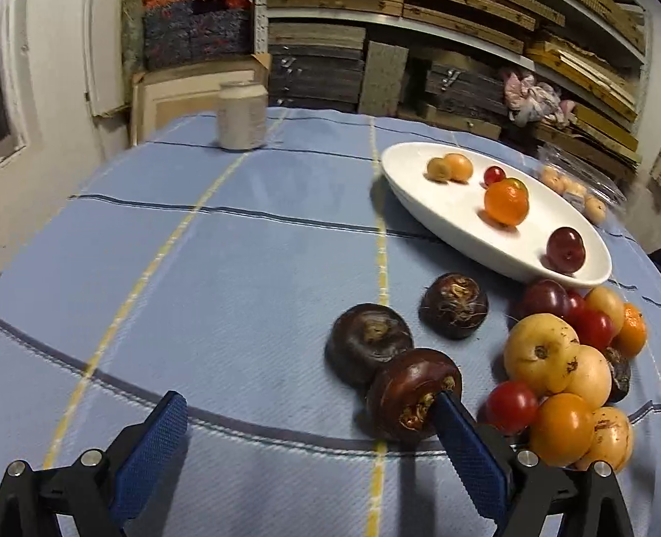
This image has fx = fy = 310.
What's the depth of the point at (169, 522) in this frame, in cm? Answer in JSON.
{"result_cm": 8.1}
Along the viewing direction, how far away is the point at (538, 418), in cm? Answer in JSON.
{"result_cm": 11.3}
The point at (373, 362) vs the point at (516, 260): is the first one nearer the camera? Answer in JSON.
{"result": true}
